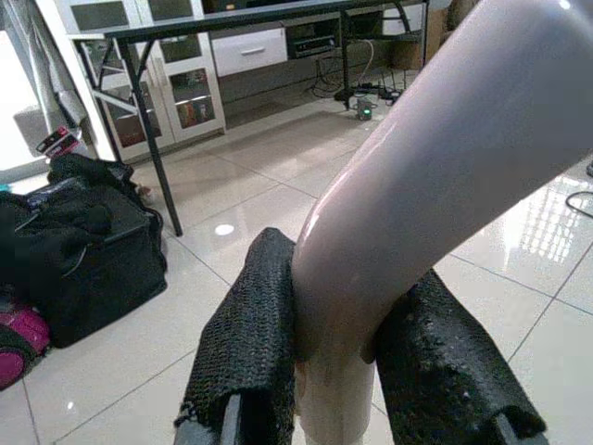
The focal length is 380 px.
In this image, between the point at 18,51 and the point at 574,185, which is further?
the point at 18,51

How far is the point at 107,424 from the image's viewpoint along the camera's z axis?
0.763m

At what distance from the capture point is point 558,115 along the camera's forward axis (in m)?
0.063

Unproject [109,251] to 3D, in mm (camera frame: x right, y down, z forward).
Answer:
(-457, 83, 917)

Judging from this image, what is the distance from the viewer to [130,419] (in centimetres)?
76.7

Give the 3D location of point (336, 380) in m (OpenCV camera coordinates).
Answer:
(0.008, 0.035, 0.080)

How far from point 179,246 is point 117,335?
1.235 feet

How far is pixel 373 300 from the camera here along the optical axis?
2.57 inches

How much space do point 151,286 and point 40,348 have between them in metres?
0.281

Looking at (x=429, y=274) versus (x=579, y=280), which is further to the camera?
(x=579, y=280)

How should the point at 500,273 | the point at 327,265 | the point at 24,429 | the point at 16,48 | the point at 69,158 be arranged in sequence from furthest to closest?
the point at 16,48, the point at 69,158, the point at 500,273, the point at 24,429, the point at 327,265

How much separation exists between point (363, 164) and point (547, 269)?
1139 mm

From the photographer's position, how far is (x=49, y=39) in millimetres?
1732

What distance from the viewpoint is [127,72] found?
1044mm

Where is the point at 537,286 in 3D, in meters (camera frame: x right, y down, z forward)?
(0.601, 0.172, 0.944)

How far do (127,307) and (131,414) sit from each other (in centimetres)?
30.2

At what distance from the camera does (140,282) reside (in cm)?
100.9

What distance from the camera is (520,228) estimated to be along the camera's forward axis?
1.146 m

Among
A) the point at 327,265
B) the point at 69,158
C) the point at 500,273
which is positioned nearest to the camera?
the point at 327,265

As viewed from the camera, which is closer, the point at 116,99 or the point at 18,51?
the point at 116,99

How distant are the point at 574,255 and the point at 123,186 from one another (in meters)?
1.425

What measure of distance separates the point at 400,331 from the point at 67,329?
1.059 m

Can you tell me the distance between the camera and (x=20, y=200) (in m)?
0.925
